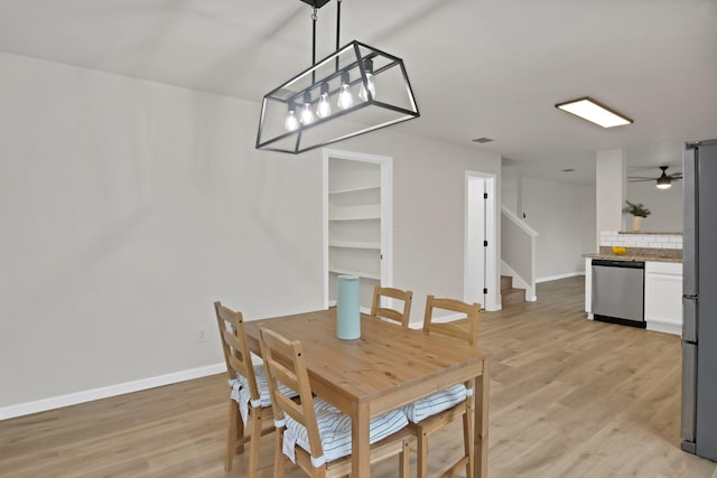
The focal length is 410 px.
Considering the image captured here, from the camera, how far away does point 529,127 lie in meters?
4.64

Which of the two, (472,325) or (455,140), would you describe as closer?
(472,325)

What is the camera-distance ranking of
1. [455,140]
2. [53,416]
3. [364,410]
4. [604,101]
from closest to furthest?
[364,410] → [53,416] → [604,101] → [455,140]

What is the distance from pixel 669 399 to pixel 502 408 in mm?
1328

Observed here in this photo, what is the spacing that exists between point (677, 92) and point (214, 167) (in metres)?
4.07

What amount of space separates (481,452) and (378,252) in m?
3.98

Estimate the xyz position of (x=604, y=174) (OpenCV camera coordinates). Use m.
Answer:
(3.65, -0.96, 6.03)

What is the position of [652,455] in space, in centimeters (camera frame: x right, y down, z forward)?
(170, 125, 235)

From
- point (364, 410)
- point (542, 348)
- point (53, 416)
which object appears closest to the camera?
point (364, 410)

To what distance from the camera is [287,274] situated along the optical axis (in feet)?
13.2

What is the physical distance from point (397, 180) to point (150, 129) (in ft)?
8.87

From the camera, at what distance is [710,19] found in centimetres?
227

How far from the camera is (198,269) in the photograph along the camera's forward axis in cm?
354

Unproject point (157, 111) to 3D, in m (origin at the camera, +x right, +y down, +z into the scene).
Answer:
(-1.65, -1.05, 3.34)

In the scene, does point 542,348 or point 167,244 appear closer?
point 167,244

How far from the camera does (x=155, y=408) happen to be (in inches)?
116

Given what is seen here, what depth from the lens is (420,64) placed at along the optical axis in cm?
291

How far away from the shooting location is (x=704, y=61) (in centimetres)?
284

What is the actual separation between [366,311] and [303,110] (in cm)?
418

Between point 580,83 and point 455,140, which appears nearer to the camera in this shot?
point 580,83

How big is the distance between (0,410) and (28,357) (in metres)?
0.37

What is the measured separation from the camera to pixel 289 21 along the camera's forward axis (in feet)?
7.65

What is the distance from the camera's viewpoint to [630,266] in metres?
5.37
